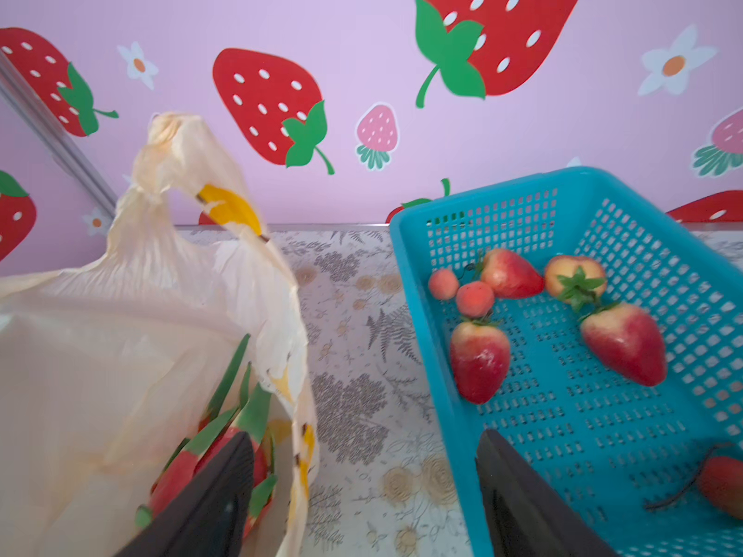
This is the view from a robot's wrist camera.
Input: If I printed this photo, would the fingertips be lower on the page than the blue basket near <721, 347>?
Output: Yes.
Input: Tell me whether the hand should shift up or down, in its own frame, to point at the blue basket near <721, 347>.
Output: For pointing at the blue basket near <721, 347>, the required vertical shift in the gripper's own frame is down.
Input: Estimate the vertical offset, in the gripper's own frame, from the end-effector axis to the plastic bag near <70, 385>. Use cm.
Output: The up/down move of the end effector in its own frame that lines it up with the plastic bag near <70, 385> is 7.7 cm down.
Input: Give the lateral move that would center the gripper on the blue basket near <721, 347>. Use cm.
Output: Laterally, the blue basket near <721, 347> lies away from the gripper tips by 29.8 cm right.
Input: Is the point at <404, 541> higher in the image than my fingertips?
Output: No.
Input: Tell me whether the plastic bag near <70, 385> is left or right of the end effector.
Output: For alignment with the plastic bag near <70, 385>, the direction of travel is left.
